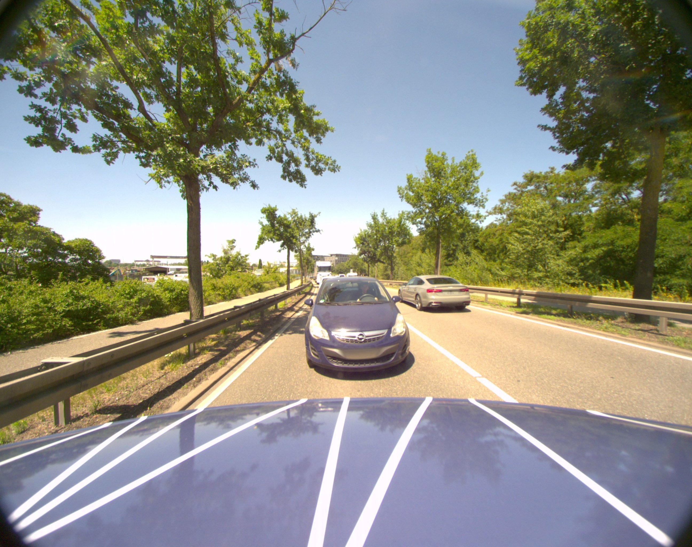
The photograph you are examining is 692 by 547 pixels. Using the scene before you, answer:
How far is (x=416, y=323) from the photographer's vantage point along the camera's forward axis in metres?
7.80

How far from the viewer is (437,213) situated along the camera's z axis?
18914 mm

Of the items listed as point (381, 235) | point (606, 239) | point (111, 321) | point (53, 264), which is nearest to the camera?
point (111, 321)

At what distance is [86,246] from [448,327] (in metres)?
15.8

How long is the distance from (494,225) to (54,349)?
37.3 meters

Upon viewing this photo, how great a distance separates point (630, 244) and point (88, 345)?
25.0 metres

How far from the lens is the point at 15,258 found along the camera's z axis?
29.0ft

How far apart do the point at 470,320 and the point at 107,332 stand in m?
10.5

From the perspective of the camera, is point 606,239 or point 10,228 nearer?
point 10,228

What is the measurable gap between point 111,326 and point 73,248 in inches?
306

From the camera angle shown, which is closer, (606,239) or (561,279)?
(606,239)

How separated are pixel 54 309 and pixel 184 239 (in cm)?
368

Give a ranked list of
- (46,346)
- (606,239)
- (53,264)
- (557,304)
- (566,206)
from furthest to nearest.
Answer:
(566,206), (606,239), (53,264), (557,304), (46,346)

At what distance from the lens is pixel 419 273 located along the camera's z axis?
3978cm

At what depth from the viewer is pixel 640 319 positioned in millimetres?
5032

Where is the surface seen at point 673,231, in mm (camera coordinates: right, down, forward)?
(15767, -2132, 11735)

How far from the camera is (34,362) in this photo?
444 cm

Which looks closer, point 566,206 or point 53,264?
point 53,264

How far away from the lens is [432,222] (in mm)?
20035

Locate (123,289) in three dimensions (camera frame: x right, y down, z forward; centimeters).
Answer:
(-694, 41, 753)

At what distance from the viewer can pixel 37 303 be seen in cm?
539

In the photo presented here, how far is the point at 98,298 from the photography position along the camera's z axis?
7.97 meters

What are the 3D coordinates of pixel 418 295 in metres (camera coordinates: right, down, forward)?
(2.78, 0.76, 9.46)
